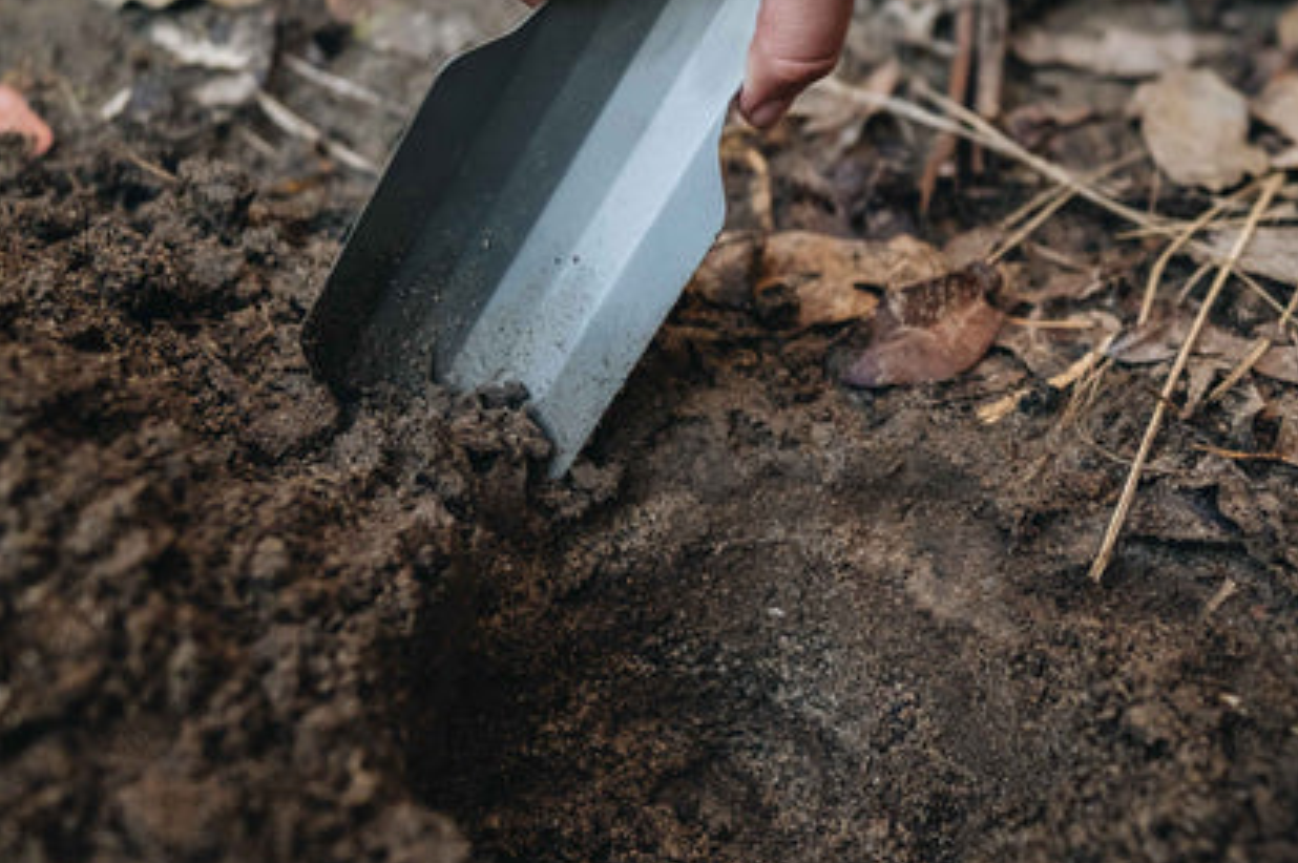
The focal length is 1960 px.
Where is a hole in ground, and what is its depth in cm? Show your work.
Pixel: (735, 703)
Edges: (407, 729), (1038, 685)
Size in pixels = √((1038 - 407)² + (729 - 685)²) = 633 px
Physical size ≈ 12.5 cm
Depth = focal length · physical size / size in pixels = 1960 · 12.5 / 633 = 38.7 cm
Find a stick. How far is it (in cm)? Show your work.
Pixel: (1176, 376)
Edges: (1088, 577), (1277, 171)
Size in pixels = √((1277 - 1088)² + (577 - 171)²) = 448 px
Physical size ≈ 9.1 cm
Depth = focal length · physical size / size in pixels = 1960 · 9.1 / 448 = 39.8 cm
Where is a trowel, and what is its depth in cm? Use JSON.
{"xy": [549, 193], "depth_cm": 41.5}
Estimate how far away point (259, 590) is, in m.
0.346
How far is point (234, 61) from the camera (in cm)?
50.5
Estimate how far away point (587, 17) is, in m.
0.405
